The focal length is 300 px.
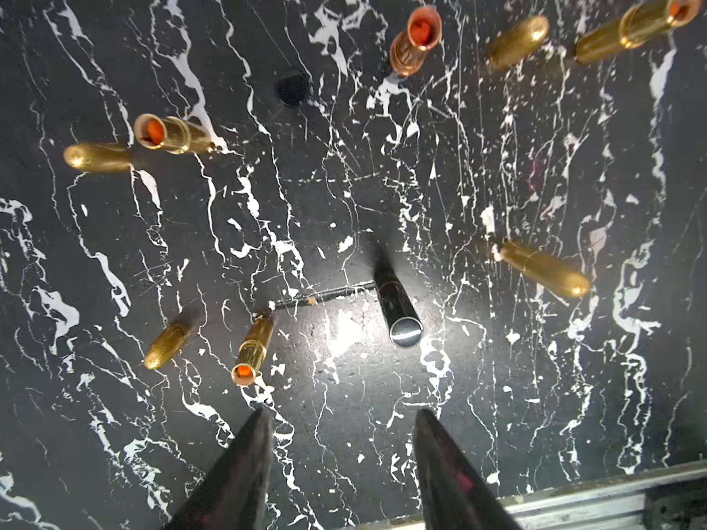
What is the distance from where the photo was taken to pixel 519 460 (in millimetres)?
307

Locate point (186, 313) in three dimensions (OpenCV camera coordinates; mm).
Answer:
(-138, 37, 242)

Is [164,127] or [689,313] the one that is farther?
[689,313]

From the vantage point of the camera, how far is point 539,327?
0.262 meters

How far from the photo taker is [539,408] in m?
0.289

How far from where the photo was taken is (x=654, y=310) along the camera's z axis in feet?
0.862

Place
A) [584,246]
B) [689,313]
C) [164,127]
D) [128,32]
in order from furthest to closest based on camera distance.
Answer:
[689,313] > [584,246] > [128,32] > [164,127]

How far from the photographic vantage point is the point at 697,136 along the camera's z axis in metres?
0.221

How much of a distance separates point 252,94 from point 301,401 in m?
0.238

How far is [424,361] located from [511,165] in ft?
0.540

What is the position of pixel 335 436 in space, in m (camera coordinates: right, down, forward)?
(-0.018, 0.153, 0.287)

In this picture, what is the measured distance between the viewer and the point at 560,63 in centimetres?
20.2

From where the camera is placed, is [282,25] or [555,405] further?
[555,405]

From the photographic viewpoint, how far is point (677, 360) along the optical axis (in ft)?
0.917

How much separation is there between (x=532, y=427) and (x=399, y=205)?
246 mm

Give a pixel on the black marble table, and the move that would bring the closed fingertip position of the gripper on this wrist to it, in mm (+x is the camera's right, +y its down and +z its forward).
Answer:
[68, 274], offset (-223, -41, 131)

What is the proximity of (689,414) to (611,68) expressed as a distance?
0.316 m

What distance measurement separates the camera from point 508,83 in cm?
20.4
